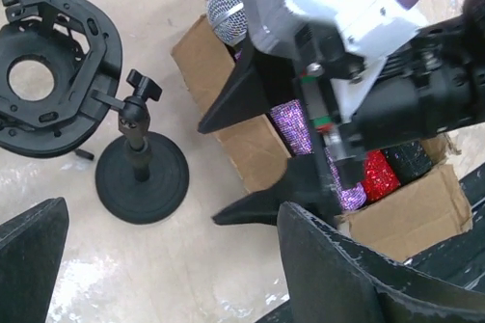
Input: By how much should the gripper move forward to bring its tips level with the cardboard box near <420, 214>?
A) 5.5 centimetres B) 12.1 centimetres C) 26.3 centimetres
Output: B) 12.1 centimetres
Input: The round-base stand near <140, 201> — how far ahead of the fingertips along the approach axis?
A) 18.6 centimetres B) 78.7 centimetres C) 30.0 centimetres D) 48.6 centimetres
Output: A) 18.6 centimetres
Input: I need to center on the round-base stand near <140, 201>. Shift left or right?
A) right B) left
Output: B) left
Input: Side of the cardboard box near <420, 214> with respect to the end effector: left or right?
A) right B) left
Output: A) right
